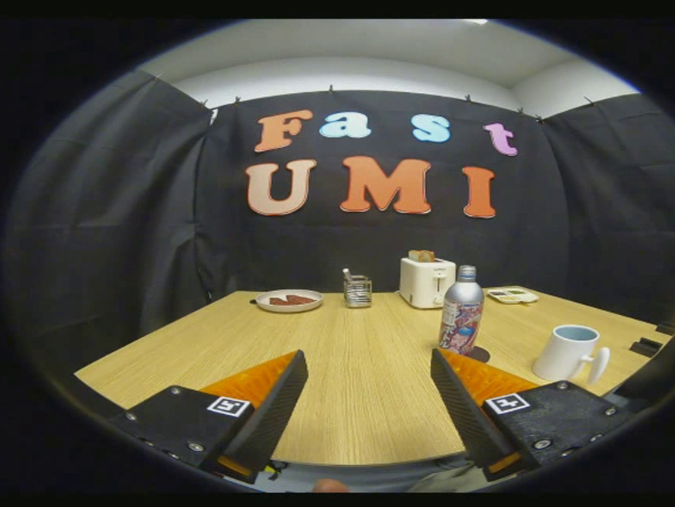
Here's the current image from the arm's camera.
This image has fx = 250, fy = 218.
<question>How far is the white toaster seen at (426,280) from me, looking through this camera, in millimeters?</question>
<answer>606 millimeters.</answer>
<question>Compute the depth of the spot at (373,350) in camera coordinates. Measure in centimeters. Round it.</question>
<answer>40 centimeters.</answer>
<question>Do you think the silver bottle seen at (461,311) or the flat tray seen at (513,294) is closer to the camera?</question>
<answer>The silver bottle.</answer>
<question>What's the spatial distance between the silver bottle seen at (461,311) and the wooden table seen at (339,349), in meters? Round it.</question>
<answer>0.22 meters.</answer>
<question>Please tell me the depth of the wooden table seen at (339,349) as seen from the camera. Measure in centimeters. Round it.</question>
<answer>41 centimeters.</answer>
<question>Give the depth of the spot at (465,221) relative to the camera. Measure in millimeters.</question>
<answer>812 millimeters.</answer>
